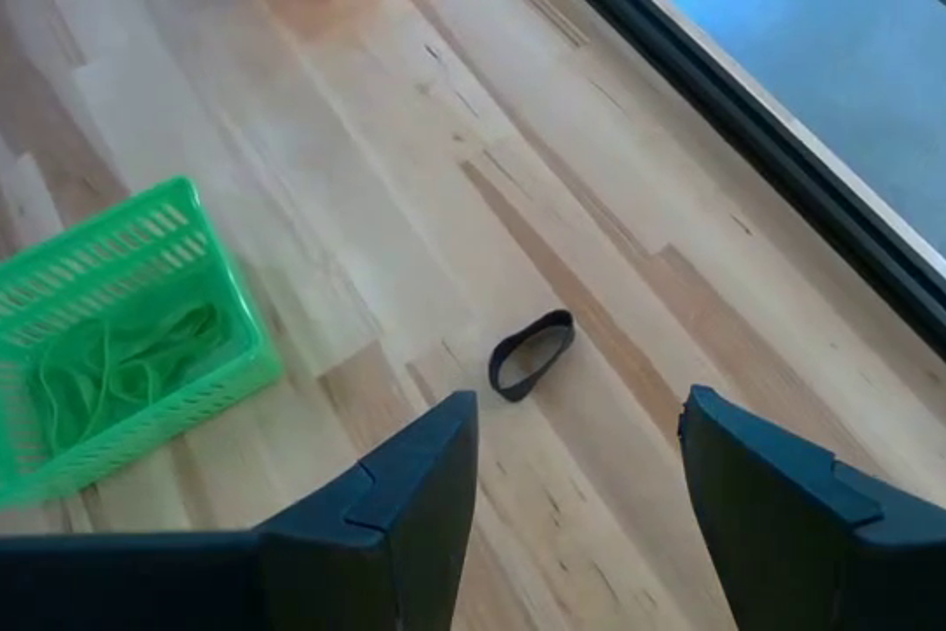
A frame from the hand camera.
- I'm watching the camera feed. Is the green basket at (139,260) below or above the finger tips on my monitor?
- above
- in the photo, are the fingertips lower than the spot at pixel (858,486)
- no
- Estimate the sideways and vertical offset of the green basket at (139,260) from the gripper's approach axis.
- left: 22.7 centimeters; down: 2.4 centimeters
